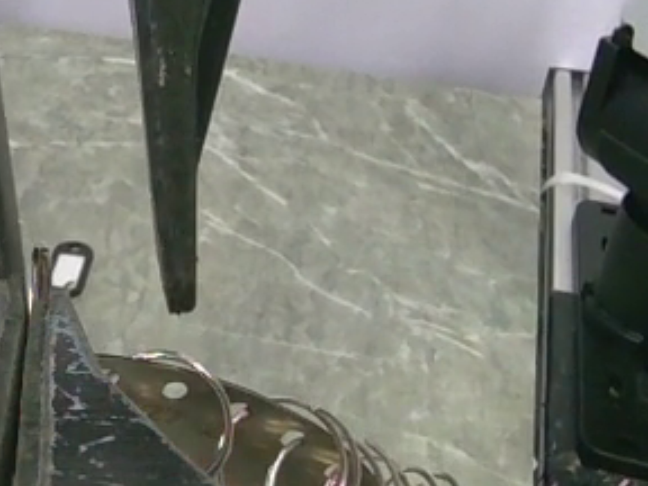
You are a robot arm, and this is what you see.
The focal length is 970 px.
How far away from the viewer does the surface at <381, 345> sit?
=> Maybe 49.1cm.
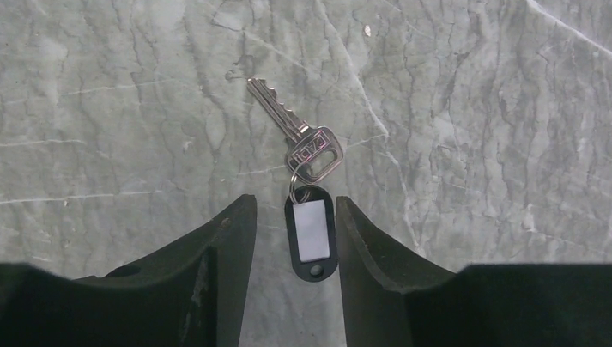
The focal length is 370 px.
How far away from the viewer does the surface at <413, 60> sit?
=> Maybe 16.3cm.
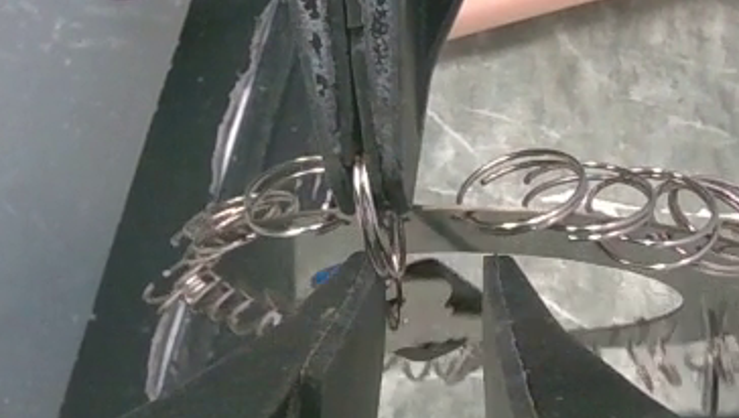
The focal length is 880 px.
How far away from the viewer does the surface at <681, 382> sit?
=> Maybe 34.5cm.
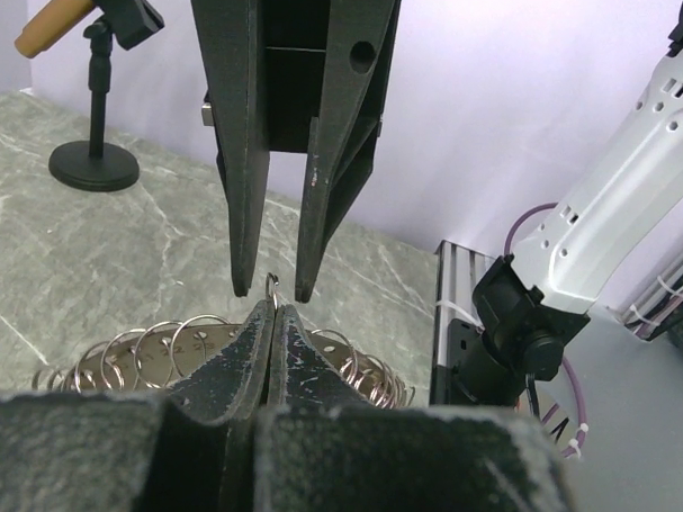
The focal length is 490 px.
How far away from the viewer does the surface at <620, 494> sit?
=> Maybe 47.2cm.
